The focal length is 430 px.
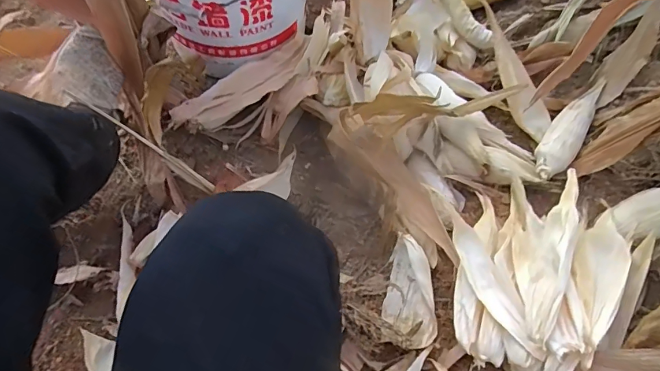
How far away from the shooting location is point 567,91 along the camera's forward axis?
2.609 feet

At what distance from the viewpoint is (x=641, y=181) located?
0.677m

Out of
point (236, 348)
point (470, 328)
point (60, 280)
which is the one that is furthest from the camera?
point (60, 280)

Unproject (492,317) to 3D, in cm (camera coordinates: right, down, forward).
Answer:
(19.9, 16.2, 52.8)

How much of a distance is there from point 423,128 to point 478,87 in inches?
5.88

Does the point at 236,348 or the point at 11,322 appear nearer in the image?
the point at 236,348

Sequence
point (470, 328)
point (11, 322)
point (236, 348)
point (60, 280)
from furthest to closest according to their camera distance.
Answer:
point (60, 280) > point (470, 328) > point (11, 322) > point (236, 348)

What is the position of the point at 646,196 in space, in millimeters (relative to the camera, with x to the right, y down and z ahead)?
(458, 16, 622)

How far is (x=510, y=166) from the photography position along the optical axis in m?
0.676

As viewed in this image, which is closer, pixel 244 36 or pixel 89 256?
pixel 89 256

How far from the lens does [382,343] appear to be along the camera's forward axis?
59.2cm

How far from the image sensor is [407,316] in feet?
2.017

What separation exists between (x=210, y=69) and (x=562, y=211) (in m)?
0.626

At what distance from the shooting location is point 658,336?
46.9 cm

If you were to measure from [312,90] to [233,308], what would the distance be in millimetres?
525

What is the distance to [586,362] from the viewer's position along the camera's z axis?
462mm

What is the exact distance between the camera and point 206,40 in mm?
738

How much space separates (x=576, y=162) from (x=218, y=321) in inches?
24.98

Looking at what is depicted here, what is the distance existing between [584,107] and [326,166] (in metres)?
0.447

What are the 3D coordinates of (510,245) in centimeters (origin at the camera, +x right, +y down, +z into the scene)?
(23.9, 8.0, 57.2)

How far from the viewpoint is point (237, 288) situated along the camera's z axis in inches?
9.97

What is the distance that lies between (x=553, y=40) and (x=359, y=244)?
0.495 metres

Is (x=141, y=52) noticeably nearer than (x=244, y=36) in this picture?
Yes
